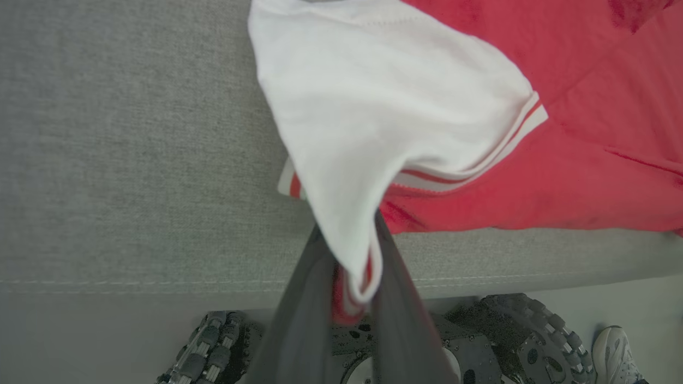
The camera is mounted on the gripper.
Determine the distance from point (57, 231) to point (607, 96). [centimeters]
31.9 centimeters.
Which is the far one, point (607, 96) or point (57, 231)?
Point (607, 96).
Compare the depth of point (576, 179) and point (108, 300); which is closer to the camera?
Point (108, 300).
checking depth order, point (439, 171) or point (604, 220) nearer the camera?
Point (439, 171).
